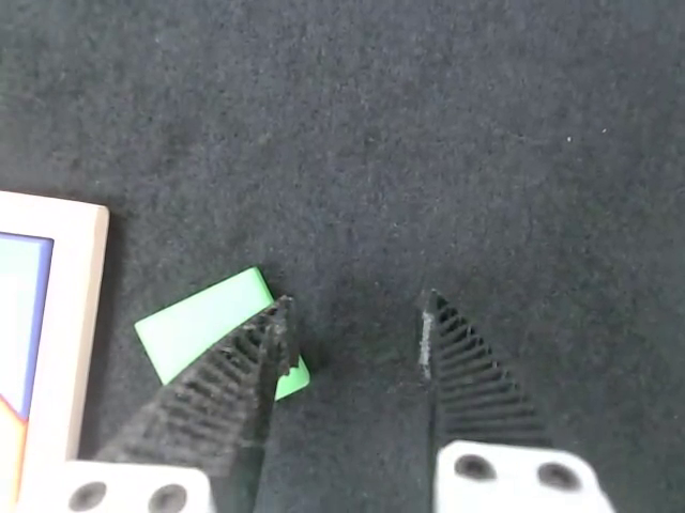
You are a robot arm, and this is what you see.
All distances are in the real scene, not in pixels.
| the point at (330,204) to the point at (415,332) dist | 0.05 m. |
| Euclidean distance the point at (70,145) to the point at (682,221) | 0.18 m. |
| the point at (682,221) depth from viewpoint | 0.15 m. |
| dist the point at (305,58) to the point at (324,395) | 0.10 m. |
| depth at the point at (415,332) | 0.14 m. |
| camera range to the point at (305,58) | 0.14 m. |
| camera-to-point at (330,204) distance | 0.14 m. |
